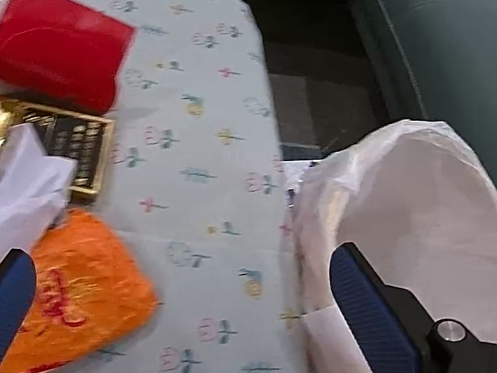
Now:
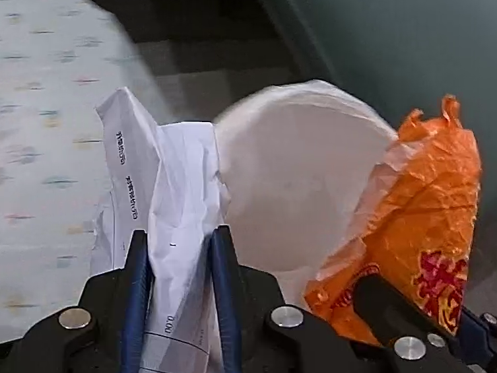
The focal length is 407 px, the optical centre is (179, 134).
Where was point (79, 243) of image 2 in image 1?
[217, 243]
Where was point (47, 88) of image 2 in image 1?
[188, 71]
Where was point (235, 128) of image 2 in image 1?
[373, 157]
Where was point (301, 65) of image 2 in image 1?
[385, 90]
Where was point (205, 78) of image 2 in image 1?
[288, 83]
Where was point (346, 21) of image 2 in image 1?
[444, 60]
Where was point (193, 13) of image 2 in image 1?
[282, 14]
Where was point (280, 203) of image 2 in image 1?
[367, 227]
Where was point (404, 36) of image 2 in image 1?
[494, 87]
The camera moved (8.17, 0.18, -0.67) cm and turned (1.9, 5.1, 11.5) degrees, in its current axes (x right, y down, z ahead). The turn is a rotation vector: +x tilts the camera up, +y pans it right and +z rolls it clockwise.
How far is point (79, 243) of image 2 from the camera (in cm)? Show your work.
Same point in image 1: (217, 243)
Lens distortion: too large to triangulate
Depth: about 26.2 cm
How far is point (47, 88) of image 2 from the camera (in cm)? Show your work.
Same point in image 1: (188, 71)
Lens distortion: too large to triangulate
Depth: about 33.1 cm
